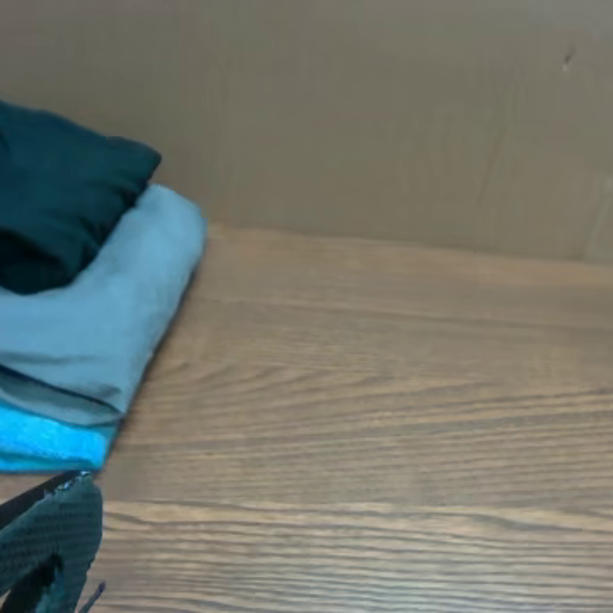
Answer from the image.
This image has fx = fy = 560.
Prompt: quick check: the gray garment @ (51, 348) left or right of the tool tip
Response: Left

Prompt: Tell me the along-axis distance from the gripper's tips to the gray garment @ (51, 348). I need it in centimetres.
Response: 18.0cm

Prompt: my fingertips and the black garment @ (17, 188), less than 48cm apart?
Response: Yep

